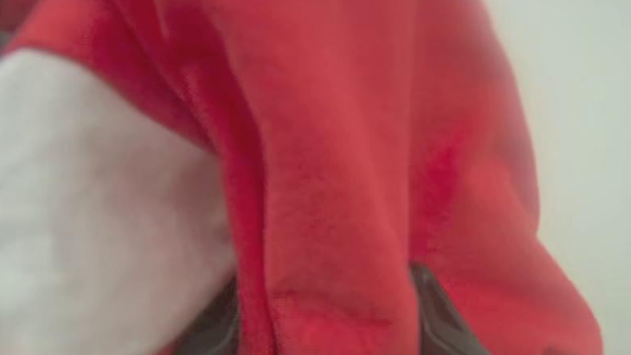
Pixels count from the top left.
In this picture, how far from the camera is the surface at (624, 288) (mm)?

480 millimetres.

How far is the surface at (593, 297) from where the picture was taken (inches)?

20.1 inches.

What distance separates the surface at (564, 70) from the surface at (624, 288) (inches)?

11.3 inches.

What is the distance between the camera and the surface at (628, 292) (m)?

0.478 metres.

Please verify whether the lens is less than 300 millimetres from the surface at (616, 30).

No.

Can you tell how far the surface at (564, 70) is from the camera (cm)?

49.2 centimetres.

